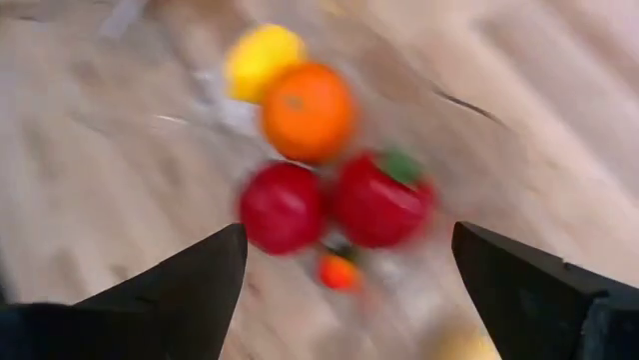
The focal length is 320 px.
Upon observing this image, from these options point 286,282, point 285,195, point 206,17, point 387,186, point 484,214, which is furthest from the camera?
point 206,17

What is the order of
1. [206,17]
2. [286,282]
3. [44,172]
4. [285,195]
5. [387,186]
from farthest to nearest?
[44,172], [206,17], [286,282], [285,195], [387,186]

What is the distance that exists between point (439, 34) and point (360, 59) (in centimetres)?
6.4

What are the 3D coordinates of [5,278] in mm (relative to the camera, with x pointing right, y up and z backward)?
(-370, -112, -372)

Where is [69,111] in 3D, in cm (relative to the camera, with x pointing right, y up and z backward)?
(-29.0, 7.9, -36.3)

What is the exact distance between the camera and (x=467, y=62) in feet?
0.810

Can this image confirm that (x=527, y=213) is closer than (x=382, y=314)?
Yes

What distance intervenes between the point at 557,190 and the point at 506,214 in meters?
0.037

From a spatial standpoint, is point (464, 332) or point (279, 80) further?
point (464, 332)

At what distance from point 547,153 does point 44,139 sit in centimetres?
50.5

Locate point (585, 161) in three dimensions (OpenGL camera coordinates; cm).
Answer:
(18.0, 1.4, -22.1)

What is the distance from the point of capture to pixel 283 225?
213mm

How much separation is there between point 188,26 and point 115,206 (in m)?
0.199

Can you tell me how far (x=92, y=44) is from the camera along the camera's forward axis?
1.180 ft

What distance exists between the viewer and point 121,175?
33.5 cm

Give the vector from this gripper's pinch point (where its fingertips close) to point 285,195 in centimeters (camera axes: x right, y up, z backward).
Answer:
(-3.7, 0.9, -10.7)

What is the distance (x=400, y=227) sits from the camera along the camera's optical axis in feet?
0.626

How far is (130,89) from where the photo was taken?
34.0 centimetres

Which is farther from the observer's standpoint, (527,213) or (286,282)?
(286,282)

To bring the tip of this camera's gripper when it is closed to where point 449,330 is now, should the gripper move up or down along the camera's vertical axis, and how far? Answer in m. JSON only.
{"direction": "down", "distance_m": 0.092}

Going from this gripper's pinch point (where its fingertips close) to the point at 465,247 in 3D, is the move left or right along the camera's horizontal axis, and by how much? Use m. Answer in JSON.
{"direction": "right", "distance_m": 0.032}

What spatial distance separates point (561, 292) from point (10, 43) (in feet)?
1.912

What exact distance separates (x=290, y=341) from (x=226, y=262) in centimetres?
21.7

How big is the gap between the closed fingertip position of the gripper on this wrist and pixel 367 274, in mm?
161

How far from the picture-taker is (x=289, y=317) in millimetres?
274

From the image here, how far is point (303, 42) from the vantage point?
28.7 centimetres

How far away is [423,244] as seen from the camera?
0.248 metres
